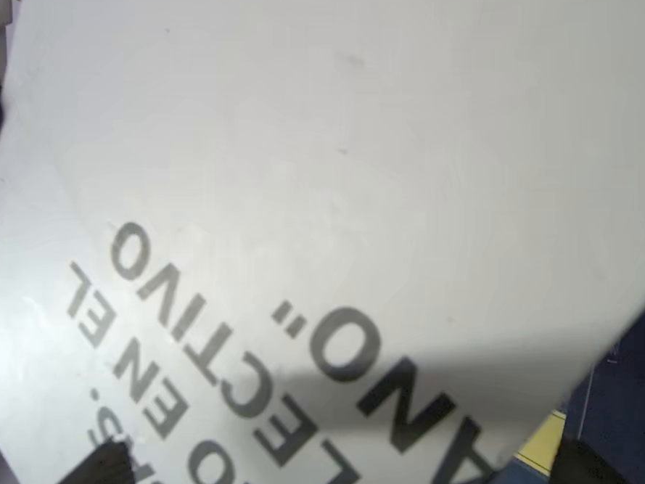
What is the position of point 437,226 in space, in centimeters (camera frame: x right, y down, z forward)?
(1.9, -0.3, 7.8)

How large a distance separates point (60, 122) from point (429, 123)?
0.343ft

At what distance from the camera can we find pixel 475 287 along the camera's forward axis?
0.077 metres

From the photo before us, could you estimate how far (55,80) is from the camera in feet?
0.426

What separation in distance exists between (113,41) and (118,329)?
0.067 meters

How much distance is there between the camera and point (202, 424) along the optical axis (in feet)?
0.384

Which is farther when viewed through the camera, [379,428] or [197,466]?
[197,466]

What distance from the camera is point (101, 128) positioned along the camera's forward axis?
12.2cm

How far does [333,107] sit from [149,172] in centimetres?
5.2

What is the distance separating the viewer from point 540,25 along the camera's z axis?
0.064 meters

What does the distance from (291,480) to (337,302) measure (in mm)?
38

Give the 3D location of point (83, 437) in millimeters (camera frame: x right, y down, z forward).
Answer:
(-67, 50, 145)

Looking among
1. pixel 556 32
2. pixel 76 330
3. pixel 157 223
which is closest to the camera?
pixel 556 32

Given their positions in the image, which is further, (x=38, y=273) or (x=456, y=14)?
(x=38, y=273)

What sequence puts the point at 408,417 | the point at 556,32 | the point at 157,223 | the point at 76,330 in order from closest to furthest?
the point at 556,32, the point at 408,417, the point at 157,223, the point at 76,330

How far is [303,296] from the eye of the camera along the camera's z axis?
0.096 meters

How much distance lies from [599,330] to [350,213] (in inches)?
1.64

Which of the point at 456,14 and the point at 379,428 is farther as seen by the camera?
the point at 379,428

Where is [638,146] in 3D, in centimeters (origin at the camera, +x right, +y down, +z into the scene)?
(4.1, -1.2, 6.1)

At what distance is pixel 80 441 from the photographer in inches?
5.77

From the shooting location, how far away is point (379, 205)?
0.272 ft

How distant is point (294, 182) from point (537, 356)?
49 millimetres

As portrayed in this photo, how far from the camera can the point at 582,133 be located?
6.4 cm
